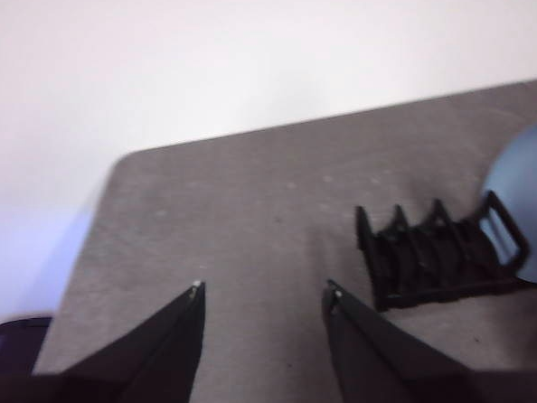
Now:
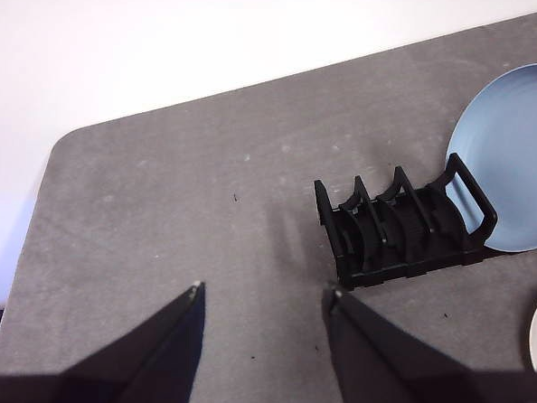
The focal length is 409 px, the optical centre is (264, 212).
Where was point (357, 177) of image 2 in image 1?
[397, 206]
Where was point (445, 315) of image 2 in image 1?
[475, 340]
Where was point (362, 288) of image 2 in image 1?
[398, 310]
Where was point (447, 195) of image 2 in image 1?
[482, 229]
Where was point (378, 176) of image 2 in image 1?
[415, 209]
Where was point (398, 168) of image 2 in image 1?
[436, 201]
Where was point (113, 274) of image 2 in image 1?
[161, 280]
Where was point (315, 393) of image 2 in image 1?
hidden
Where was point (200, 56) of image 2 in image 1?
[254, 93]
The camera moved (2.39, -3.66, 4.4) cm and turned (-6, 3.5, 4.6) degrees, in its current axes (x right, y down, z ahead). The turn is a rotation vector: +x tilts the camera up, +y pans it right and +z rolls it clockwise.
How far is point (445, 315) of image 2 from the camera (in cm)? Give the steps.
In image 1: (475, 340)
Lens distortion: small
Corrected for the turn = (475, 340) rotated by (6, -3.5, -4.6) degrees = (447, 276)
Parallax in y = 276 - 315 = -39 px
Pixels from centre = 276 - 212 = 64 px
Depth = (focal length * move down - pixels from centre * move ahead) / parallax = (409 * (-3.66) - 64 * 4.4) / (-39) = (-1496.94 - 281.6) / (-39) = -1778.54 / (-39) = 45.6 cm
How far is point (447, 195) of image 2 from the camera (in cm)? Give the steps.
In image 1: (482, 229)
Lens distortion: small
Corrected for the turn = (482, 229) rotated by (6, -3.5, -4.6) degrees = (450, 170)
Parallax in y = 170 - 195 = -25 px
Pixels from centre = 170 - 212 = -42 px
Depth = (focal length * move down - pixels from centre * move ahead) / parallax = (409 * (-3.66) - (-42) * 4.4) / (-25) = (-1496.94 - (-184.8)) / (-25) = -1312.14 / (-25) = 52.5 cm
